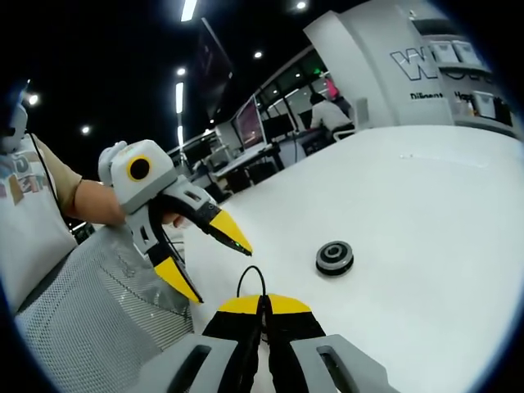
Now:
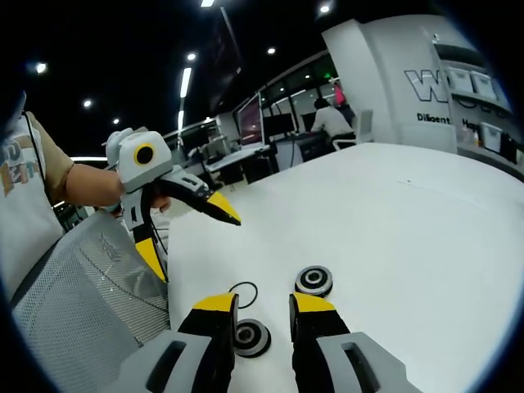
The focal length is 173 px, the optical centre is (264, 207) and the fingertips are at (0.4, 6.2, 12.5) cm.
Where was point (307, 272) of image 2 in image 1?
[326, 248]
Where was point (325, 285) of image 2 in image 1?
[346, 257]
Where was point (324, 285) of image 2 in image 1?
[345, 257]
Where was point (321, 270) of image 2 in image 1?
[340, 244]
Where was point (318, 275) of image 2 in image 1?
[337, 249]
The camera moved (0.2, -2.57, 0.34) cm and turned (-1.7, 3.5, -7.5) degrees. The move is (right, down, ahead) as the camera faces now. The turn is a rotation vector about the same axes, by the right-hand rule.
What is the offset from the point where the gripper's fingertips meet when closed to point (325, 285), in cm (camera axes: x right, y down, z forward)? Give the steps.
Match in image 1: (346, 257)
Lens distortion: too large to triangulate
Depth ~ 16.3 cm
Right of the camera ~ 6.5 cm
Down from the camera ~ 8.3 cm
Offset = (right, down, depth) - fingertips = (6.5, 8.3, 16.3) - (0.4, 6.2, 12.5) = (6.1, 2.1, 3.8) cm
Between the fingers? no
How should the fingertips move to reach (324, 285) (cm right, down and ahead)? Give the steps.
Match in image 1: (345, 257)
Lens distortion: too large to triangulate
Depth ~ 16.3 cm
Right of the camera ~ 6.4 cm
Down from the camera ~ 8.3 cm
Offset = (right, down, depth) - fingertips = (6.4, 8.3, 16.3) - (0.4, 6.2, 12.5) = (6.0, 2.1, 3.8) cm
Between the fingers? no
